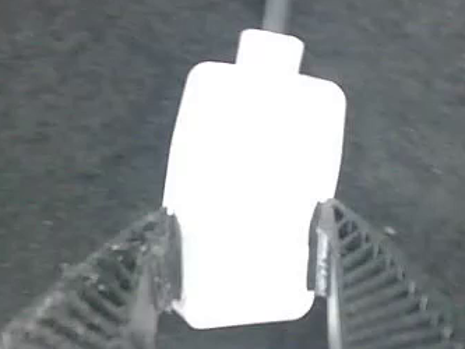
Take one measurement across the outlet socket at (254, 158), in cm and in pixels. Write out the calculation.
Physical size: about 6.0 cm
Edge pixels: (224, 326), (277, 33)
Apparent size = sqrt((277 - 224)^2 + (326 - 33)^2) = 298 px
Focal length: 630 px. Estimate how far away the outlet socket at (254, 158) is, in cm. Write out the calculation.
Distance from the camera = focal length * physical size / apparent size = 630 * 6.0 / 298 = 12.7 cm
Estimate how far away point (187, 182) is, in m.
0.126
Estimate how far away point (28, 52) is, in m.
0.132
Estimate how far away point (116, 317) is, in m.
0.098
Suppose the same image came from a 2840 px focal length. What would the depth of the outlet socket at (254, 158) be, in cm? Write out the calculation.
Distance from the camera = focal length * physical size / apparent size = 2840 * 6.0 / 298 = 57.2 cm
